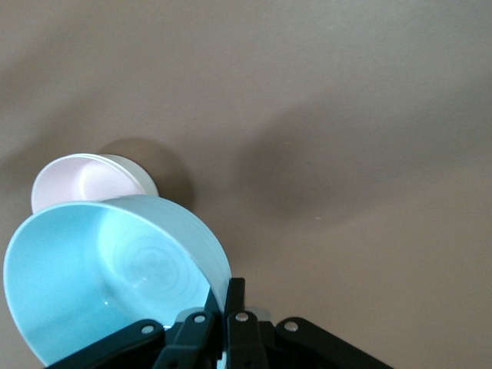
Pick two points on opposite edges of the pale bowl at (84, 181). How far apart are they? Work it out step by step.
True span ≈ 10.8 cm
Opposite edges: (32, 186), (145, 170)
Apparent span = √((145 - 32)² + (186 - 170)²) = 114 px
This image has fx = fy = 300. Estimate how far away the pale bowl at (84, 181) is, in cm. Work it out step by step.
Depth = focal length × true span / apparent span = 300 × 10.8 / 114 = 28.4 cm
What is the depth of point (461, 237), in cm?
29.6
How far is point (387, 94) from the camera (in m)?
0.26
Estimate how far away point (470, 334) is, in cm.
32.5
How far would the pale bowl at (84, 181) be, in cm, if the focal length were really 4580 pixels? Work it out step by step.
Depth = focal length × true span / apparent span = 4580 × 10.8 / 114 = 433.9 cm
